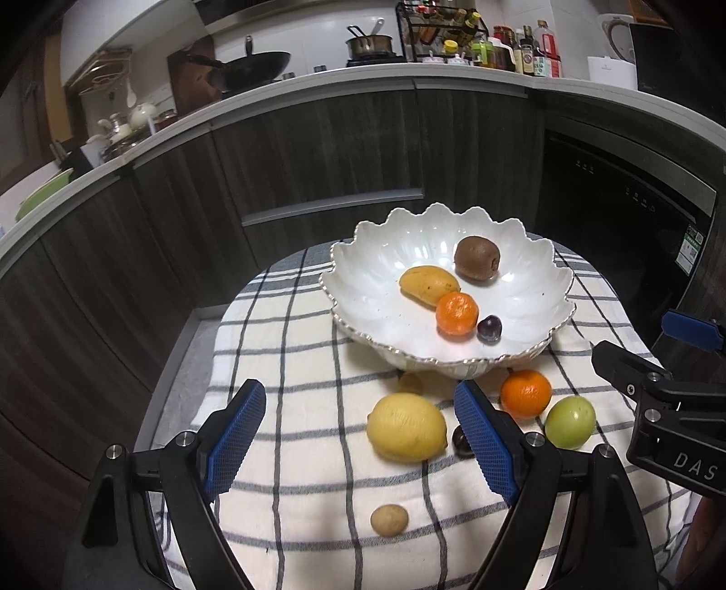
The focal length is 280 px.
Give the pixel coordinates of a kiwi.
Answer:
(478,258)

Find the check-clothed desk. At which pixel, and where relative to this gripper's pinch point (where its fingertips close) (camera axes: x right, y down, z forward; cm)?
(295, 454), offset (-5.6, 9.7, 9.0)

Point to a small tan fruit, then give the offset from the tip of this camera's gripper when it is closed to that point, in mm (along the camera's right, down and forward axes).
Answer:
(389,520), offset (22, 114, 23)

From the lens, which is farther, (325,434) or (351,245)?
(351,245)

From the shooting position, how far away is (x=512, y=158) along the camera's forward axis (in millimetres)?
697

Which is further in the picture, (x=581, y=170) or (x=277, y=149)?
(x=277, y=149)

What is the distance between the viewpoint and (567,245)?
65.2cm

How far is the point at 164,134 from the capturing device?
589 millimetres

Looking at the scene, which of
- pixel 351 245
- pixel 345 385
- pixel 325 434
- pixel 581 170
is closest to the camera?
pixel 325 434

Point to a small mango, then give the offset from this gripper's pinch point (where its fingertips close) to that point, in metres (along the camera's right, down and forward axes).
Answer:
(429, 286), offset (0.079, -0.057, 0.177)

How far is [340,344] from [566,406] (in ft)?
0.797

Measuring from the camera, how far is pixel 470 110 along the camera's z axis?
0.613 meters

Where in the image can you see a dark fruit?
(461, 441)

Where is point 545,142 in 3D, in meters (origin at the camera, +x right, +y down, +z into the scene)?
(0.576, -0.509, 0.610)

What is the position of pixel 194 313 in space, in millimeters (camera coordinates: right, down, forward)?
(-735, 31, 1097)

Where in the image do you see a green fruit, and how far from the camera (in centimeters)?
[570, 422], 16.3 centimeters

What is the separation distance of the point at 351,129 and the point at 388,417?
746 millimetres

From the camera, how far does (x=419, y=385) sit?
25.0cm

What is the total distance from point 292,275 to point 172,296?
2.697ft

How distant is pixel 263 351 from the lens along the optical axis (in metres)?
0.321

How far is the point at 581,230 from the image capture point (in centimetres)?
56.8

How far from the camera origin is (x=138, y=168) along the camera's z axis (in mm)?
651

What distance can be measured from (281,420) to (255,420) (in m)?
0.170
